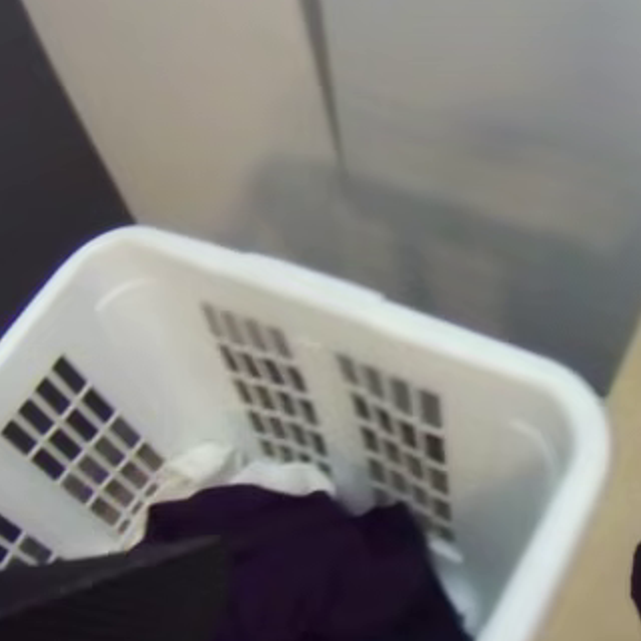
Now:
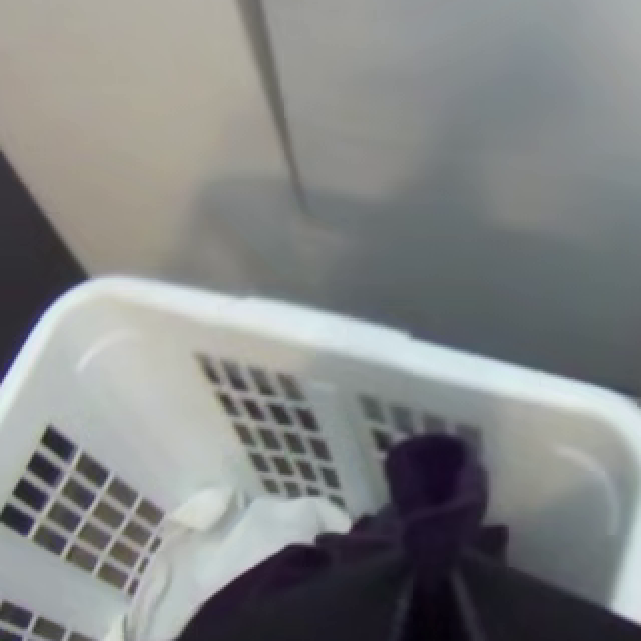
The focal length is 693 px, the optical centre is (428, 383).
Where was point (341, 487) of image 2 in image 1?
[328, 454]
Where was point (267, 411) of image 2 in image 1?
[262, 368]
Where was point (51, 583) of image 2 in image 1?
[43, 505]
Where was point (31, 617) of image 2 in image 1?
[19, 534]
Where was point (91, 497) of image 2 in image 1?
[93, 431]
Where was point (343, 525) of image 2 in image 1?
[327, 490]
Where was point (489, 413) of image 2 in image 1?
[448, 380]
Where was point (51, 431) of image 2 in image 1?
[63, 361]
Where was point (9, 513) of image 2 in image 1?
[12, 430]
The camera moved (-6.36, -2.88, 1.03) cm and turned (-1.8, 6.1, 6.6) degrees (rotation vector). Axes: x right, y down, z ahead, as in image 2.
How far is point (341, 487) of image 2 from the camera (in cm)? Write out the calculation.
Same point in image 1: (328, 454)
Lens distortion: small
With the camera's turn undone = (328, 454) rotated by (1.8, -6.1, -6.6) degrees = (260, 449)
Parallax in x = 260 − 341 = -81 px
Pixels from centre = 260 − 428 = -168 px
Depth = (focal length × move right − pixels from centre × move ahead) / parallax = (693 × (-6.36) − (-168) × 1.03) / (-81) = (-4407.48 − (-173.04)) / (-81) = -4234.44 / (-81) = 52.3 cm
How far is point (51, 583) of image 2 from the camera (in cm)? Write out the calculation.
Same point in image 1: (43, 505)
Lens distortion: too large to triangulate
Estimated depth ≈ 44.1 cm
